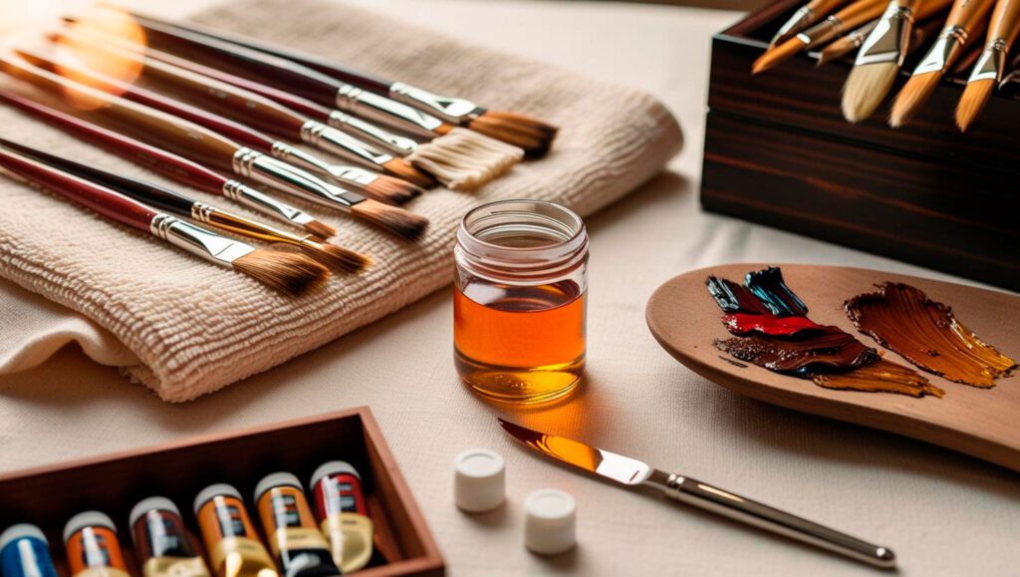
farther item, the metal ferrule at pixel (292, 179) vs the palette knife: the metal ferrule
the glass jar longest dimension: 0.08 m
width of the metal ferrule at pixel (292, 179) in scene: 0.01 m
